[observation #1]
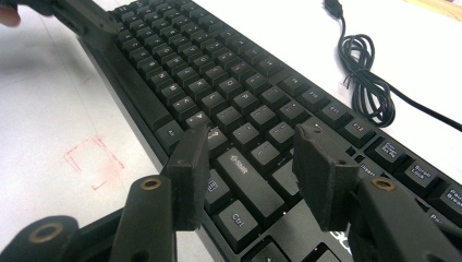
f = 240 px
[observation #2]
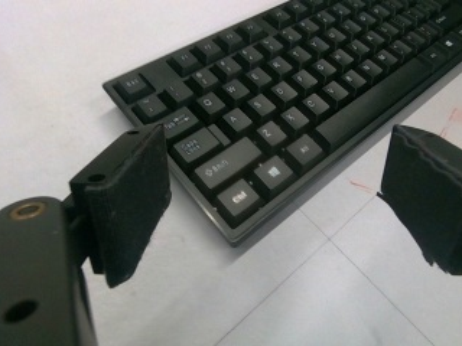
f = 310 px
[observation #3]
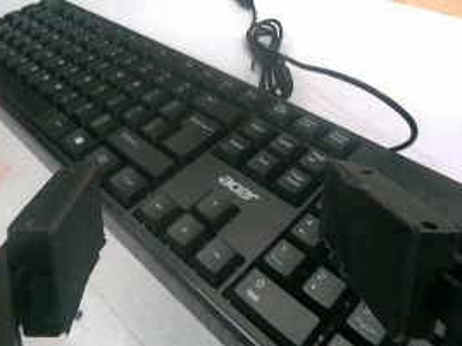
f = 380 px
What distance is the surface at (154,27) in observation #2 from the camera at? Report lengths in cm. Roughly 25.5 cm from the viewpoint.
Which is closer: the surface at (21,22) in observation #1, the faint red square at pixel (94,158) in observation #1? The faint red square at pixel (94,158) in observation #1, I think.
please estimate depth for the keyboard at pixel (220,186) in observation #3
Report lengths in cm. 19.4 cm, roughly.
